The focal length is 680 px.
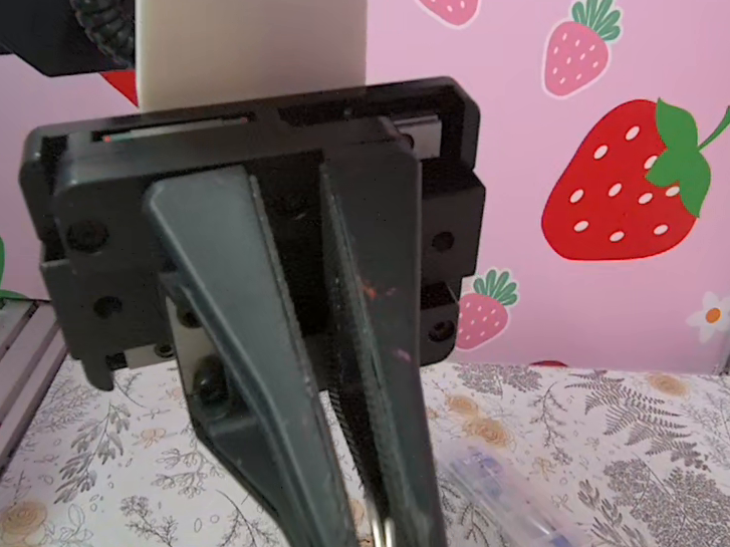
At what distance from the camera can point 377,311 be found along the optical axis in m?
0.121

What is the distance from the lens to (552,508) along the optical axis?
18.77 inches

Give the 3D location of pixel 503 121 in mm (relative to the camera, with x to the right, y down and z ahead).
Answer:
(139, -142, 666)

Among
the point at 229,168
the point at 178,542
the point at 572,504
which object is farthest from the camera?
the point at 572,504

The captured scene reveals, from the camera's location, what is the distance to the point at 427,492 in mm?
106

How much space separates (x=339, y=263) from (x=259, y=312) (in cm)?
1.9

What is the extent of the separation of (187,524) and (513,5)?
19.63 inches

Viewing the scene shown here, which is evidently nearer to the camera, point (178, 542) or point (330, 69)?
point (330, 69)

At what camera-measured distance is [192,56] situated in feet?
0.469

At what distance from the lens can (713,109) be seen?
2.238 ft

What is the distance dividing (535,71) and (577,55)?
44 mm

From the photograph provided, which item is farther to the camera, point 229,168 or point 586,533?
point 586,533

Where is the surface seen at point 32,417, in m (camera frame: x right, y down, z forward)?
(-0.256, 0.104, 0.535)

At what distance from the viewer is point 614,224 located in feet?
2.358

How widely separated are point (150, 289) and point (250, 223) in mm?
38

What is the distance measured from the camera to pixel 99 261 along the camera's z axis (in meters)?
0.141

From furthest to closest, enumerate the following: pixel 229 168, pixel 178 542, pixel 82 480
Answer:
1. pixel 82 480
2. pixel 178 542
3. pixel 229 168

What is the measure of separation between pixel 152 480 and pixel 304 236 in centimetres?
38.0

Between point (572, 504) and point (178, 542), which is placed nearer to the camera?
point (178, 542)

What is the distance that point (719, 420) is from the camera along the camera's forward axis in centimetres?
64.3

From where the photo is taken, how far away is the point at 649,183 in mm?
705

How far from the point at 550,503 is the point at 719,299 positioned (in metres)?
0.399

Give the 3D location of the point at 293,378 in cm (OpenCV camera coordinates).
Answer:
(-1.2, 1.6, 11.3)
